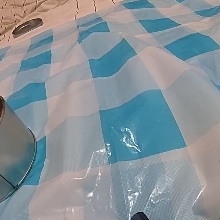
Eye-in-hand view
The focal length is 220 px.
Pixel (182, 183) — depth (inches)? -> Approx. 4.7 inches
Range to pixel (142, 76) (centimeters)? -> Approx. 19.3 centimeters
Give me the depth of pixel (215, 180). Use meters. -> Approx. 0.111 meters
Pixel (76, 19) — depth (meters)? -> Approx. 0.489 meters
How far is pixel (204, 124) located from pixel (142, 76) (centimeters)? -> Approx. 7.5 centimeters
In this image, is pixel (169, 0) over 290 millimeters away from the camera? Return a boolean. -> True
